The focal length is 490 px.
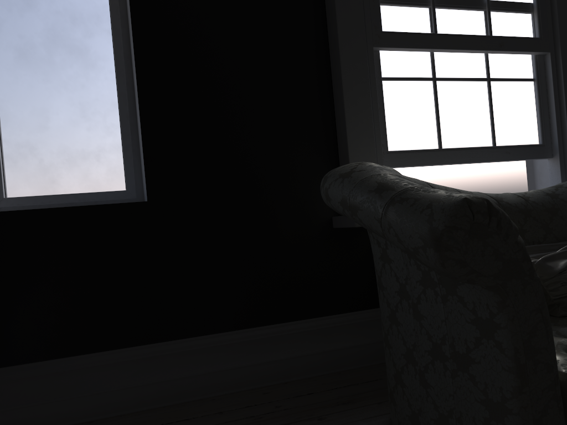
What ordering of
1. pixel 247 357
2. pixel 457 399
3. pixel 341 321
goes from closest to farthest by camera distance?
pixel 457 399 < pixel 247 357 < pixel 341 321

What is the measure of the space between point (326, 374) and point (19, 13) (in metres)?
2.69

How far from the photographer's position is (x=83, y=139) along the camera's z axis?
2.84m

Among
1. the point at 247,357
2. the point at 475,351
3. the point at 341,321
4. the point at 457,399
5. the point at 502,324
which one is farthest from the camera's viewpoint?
the point at 341,321

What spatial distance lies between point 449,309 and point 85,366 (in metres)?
1.85

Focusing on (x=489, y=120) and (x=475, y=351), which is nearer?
(x=475, y=351)

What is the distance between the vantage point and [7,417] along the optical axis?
2345 millimetres

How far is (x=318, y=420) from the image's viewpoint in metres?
2.23

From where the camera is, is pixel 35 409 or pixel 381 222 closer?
pixel 381 222

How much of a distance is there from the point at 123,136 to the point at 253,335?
4.50ft

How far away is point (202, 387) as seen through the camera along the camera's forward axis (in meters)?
2.63

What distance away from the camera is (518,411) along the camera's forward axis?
1317 mm

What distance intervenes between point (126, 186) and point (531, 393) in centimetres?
231

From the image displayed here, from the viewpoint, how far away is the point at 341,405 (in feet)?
7.78

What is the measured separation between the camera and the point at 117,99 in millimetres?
2899

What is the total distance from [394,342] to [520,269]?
747 millimetres

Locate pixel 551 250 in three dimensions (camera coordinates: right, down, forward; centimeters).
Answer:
(131, 14, 241)

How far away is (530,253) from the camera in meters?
2.35

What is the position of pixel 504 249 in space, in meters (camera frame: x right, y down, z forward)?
(0.58, 0.07, 1.28)

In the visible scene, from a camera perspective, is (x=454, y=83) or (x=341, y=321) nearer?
(x=341, y=321)

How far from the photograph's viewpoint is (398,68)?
10.1 ft

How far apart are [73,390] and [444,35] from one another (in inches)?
117

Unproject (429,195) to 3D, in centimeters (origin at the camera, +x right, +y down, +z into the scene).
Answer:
(41, -7, 138)
